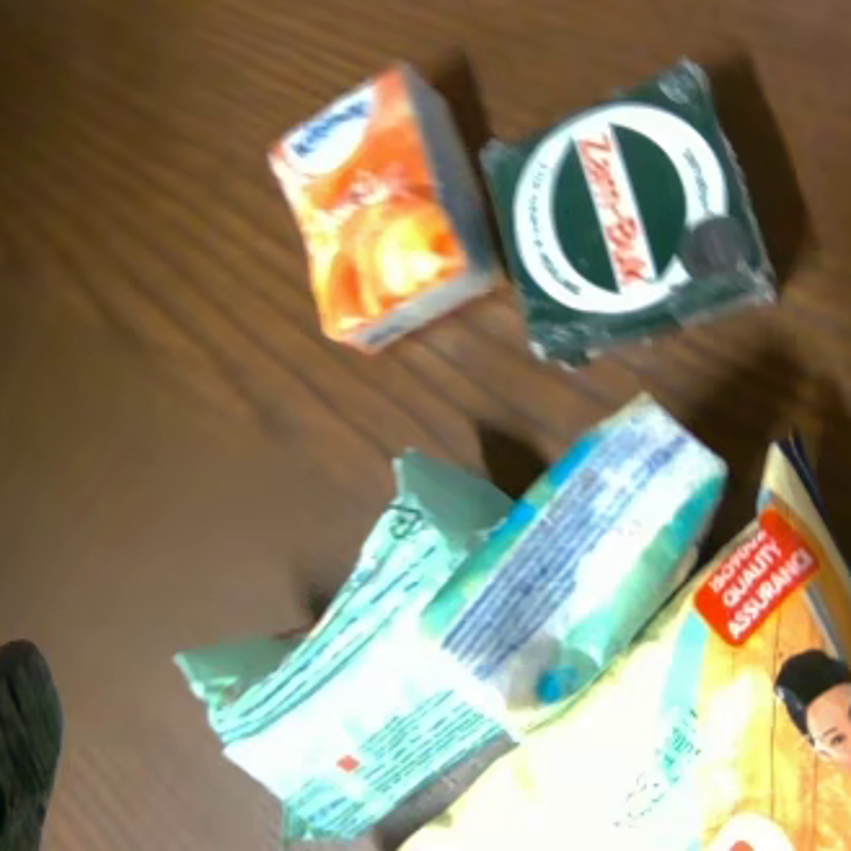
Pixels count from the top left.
Starting at the mint-green plastic wipes pack at pixel (497, 596) in the picture, which horizontal direction leads away from the packet at pixel (629, 228), right or left?
Answer:
left
In a mirrored copy of this image, which would be further left, the mint-green plastic wipes pack at pixel (497, 596) or the packet at pixel (629, 228)?
Answer:
the packet
